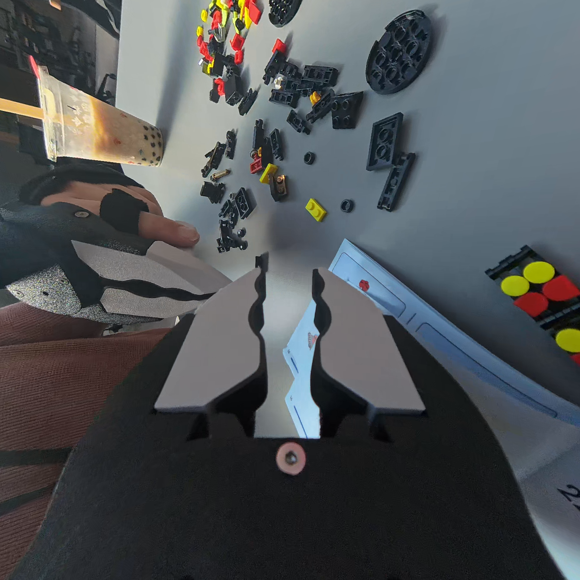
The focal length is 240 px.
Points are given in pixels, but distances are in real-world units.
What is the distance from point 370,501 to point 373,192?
0.139 metres

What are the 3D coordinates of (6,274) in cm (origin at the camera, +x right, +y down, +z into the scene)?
(-17.4, -0.9, 14.9)

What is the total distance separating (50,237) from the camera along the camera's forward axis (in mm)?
135

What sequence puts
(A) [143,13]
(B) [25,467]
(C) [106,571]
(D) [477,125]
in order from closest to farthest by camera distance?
(C) [106,571] → (D) [477,125] → (B) [25,467] → (A) [143,13]

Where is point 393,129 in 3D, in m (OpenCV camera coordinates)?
(0.053, -0.083, 0.126)

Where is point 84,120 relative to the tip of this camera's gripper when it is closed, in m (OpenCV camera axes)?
(-0.248, -0.194, 0.150)

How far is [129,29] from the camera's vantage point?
1.406ft

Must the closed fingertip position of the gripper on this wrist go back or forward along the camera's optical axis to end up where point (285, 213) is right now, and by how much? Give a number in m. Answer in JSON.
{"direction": "forward", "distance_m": 0.050}

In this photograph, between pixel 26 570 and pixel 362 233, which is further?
pixel 362 233

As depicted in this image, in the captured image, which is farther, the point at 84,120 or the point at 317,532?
the point at 84,120

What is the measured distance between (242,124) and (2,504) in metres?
0.438

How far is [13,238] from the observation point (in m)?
0.134

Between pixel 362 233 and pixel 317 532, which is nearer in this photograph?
pixel 317 532

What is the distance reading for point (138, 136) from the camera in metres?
0.337

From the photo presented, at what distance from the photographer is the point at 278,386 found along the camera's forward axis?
21.9 cm

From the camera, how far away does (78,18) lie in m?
4.404

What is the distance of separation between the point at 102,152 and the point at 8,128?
15.182ft

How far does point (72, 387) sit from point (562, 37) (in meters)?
0.502

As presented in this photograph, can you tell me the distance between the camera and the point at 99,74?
404.3 cm

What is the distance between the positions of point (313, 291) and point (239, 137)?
0.186 meters

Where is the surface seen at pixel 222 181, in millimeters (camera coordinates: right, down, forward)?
(-71, -114, 256)

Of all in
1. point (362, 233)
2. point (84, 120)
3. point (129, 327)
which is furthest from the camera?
point (129, 327)

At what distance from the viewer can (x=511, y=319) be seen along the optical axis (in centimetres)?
10.3

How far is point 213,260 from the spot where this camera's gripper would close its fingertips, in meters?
0.168

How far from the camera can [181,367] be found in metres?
0.072

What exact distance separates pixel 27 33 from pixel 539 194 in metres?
7.444

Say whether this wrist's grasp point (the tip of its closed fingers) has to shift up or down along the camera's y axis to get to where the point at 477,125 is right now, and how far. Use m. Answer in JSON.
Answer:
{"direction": "up", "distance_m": 0.061}
